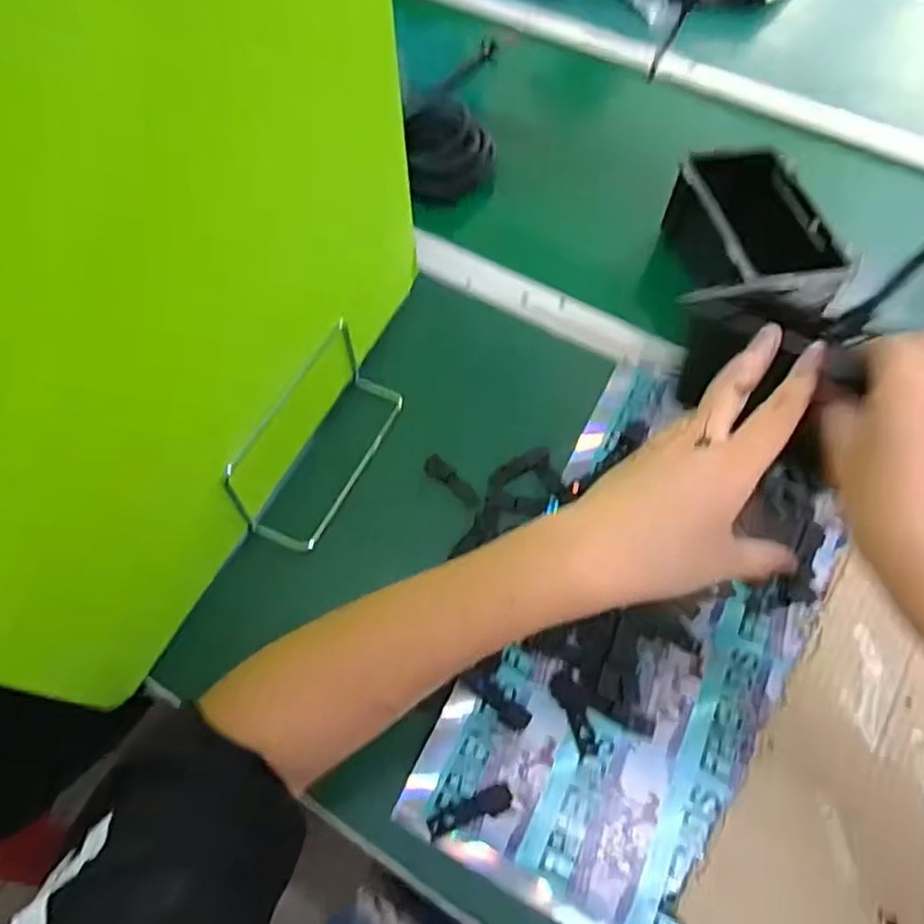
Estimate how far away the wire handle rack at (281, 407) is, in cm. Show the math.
Opposite edges: (368, 378), (247, 536)
Real size ≈ 14.5 cm
Size in pixels = sqrt((368 - 247)^2 + (536 - 378)^2) = 199 px
Focal length ≈ 640 px
Distance from the camera = focal length * real size / size in pixels = 640 * 14.5 / 199 = 46.6 cm
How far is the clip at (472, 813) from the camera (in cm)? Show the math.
Opposite edges: (428, 830), (512, 793)
Real size ≈ 5.4 cm
Size in pixels = sqrt((512 - 428)^2 + (830 - 793)^2) = 92 px
Distance from the camera = focal length * real size / size in pixels = 640 * 5.4 / 92 = 37.6 cm
